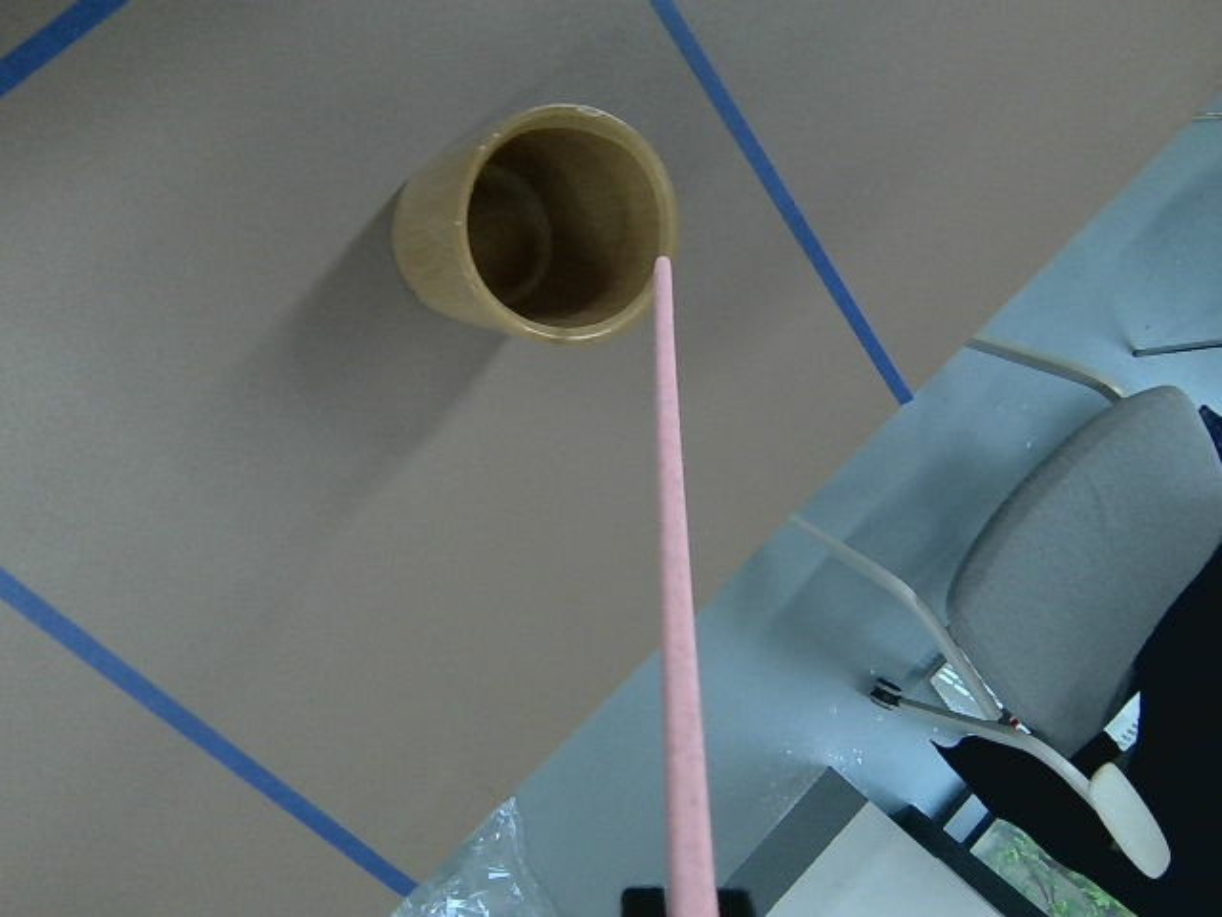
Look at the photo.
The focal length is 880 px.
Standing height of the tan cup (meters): 0.128
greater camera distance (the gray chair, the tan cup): gray chair
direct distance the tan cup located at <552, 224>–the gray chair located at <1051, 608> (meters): 1.086
